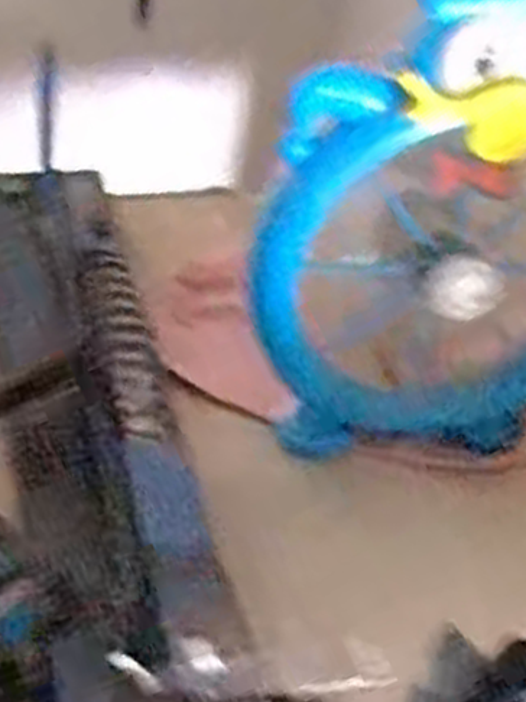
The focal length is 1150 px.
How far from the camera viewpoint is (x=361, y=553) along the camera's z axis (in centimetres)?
74.4

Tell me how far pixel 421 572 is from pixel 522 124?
0.279 meters

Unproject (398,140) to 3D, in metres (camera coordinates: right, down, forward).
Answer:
(0.072, -0.113, 0.638)

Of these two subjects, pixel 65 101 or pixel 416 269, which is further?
pixel 65 101

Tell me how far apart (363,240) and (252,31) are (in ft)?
2.720

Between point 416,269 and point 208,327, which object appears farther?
point 208,327

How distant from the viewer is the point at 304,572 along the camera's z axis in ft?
2.418

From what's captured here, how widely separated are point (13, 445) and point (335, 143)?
0.250 meters

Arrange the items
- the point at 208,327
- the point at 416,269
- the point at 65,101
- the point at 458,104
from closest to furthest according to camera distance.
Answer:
the point at 458,104 < the point at 416,269 < the point at 208,327 < the point at 65,101

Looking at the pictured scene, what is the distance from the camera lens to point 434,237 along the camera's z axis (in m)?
0.695

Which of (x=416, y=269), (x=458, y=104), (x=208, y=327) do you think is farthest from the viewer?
(x=208, y=327)

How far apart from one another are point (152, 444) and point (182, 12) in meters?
0.930

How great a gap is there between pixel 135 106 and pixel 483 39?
0.884 meters

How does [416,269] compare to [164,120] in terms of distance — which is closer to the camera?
[416,269]

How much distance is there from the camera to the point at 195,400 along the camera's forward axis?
774 millimetres

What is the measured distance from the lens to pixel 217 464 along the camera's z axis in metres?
0.771

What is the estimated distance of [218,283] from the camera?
84.2cm

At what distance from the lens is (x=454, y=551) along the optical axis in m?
0.736

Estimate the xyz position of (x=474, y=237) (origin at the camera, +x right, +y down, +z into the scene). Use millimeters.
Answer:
(123, -67, 701)

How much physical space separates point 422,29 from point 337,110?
60mm

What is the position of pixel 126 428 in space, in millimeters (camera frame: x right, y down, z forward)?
(-65, 37, 542)

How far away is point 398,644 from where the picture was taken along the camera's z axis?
0.706 m

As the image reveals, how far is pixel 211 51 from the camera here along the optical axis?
145.7 centimetres
